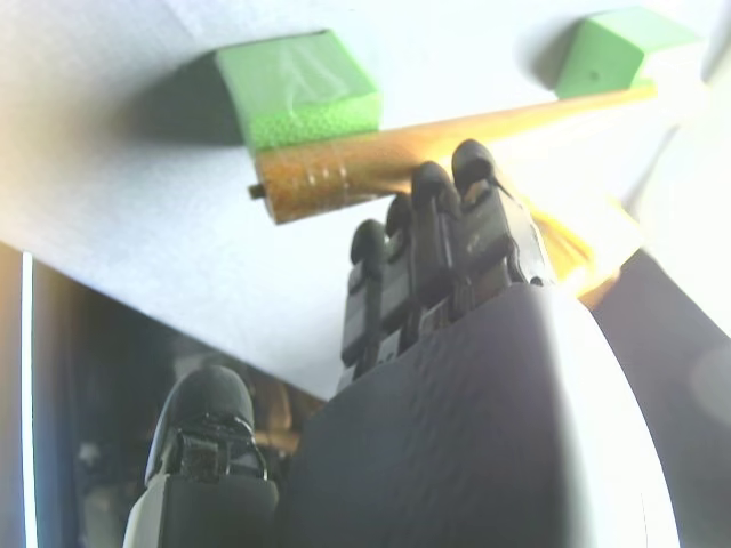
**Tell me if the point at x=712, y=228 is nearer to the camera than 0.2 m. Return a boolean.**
false

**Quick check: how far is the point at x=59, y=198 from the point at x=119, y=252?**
roughly 0.044 m

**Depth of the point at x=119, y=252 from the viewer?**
roughly 0.211 m

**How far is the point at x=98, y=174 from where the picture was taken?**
roughly 0.172 m

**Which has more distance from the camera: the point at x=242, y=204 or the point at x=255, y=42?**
the point at x=242, y=204

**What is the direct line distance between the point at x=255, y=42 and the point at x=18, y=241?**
roughly 0.152 m

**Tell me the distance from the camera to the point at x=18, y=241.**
roughly 0.181 m

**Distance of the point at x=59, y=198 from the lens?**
roughly 0.173 m

